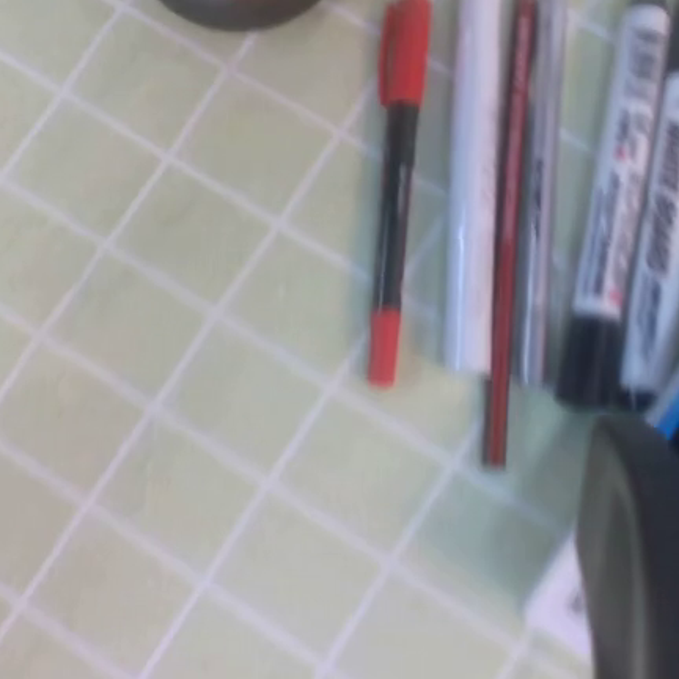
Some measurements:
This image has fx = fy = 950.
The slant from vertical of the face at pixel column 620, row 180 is 55°.
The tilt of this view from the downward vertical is 8°.
